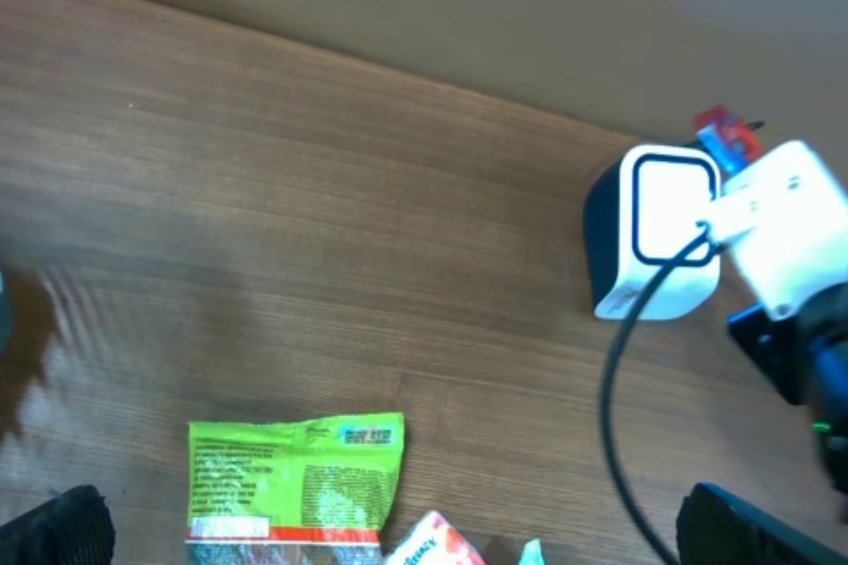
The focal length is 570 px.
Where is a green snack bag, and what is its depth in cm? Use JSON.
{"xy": [294, 481], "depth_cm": 36.3}
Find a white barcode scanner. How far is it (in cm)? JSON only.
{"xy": [652, 193], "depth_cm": 42.9}
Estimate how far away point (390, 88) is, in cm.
51.8
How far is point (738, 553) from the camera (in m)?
0.078
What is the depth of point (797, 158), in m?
0.281
